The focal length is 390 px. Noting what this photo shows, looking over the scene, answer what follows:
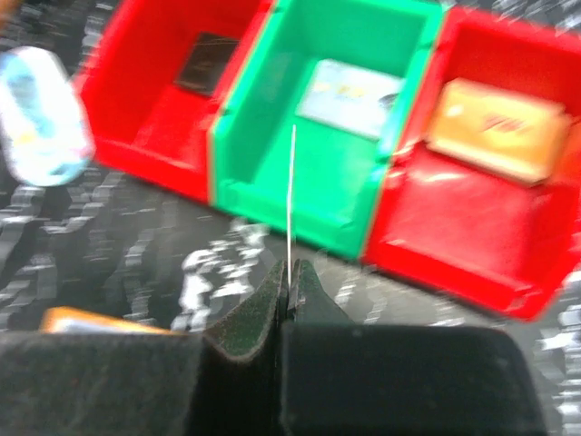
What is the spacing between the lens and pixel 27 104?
1.313 ft

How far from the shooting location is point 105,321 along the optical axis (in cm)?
32.8

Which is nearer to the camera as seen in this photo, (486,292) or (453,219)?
(486,292)

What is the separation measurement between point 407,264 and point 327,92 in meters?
0.17

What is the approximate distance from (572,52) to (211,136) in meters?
0.24

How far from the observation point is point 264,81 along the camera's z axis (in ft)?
0.96

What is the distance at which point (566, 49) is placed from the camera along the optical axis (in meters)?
0.24

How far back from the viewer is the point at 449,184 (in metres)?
0.31

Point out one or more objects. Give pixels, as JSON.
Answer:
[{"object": "thin credit card", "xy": [291, 191]}]

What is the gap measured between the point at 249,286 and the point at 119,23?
23.1 centimetres

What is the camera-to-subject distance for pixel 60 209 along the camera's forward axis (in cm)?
36.8

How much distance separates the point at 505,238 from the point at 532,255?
2.8cm

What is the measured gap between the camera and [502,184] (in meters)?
0.30

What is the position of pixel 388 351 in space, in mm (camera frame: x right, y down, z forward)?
(8, 11, 32)

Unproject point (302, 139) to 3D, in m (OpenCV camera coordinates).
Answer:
(0.011, -0.067, 0.338)

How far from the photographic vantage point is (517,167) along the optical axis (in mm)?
285

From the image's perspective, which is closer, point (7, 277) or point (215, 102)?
point (215, 102)
